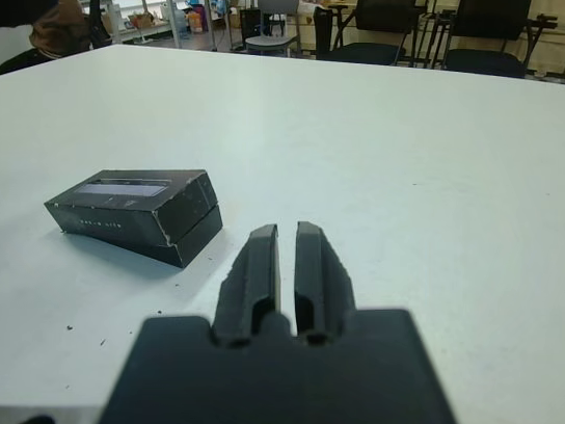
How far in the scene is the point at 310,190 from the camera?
257mm

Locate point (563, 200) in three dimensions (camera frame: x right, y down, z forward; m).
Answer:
(0.219, -0.010, 0.237)

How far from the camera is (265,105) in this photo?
0.431 metres

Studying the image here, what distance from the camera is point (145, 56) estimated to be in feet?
2.370

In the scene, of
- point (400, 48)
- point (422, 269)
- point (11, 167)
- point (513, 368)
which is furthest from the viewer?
point (400, 48)

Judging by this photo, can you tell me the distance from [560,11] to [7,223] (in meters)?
2.638

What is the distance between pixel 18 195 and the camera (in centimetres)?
26.8

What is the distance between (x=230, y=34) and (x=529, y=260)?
3694 mm

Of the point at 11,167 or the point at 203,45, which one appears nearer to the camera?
the point at 11,167

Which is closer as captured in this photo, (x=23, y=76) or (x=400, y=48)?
(x=23, y=76)

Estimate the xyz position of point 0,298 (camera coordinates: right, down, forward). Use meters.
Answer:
(-0.166, 0.051, 0.176)

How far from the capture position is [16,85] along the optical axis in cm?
56.6

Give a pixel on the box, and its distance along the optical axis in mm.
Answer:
[135,216], 182 mm

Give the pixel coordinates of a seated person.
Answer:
(52, 23)

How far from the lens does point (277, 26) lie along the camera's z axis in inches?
104.65

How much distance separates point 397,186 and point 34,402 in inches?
10.41

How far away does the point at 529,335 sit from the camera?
14.3cm

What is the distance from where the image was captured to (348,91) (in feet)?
1.552

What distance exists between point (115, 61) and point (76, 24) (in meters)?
1.575
